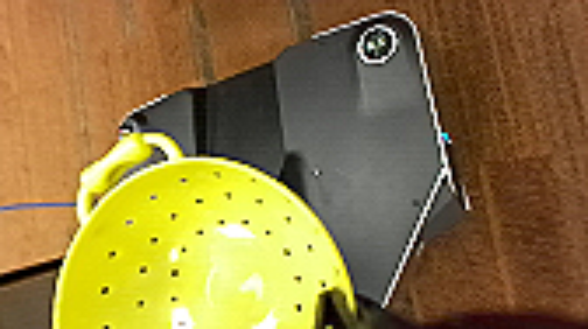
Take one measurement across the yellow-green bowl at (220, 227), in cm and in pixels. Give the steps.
Real span: about 10.1 cm
Opposite edges: (82, 227), (323, 227)
Apparent span = 323 - 82 = 241 px
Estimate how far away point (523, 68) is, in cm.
59.2
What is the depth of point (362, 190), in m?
0.436
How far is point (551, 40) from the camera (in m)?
0.573
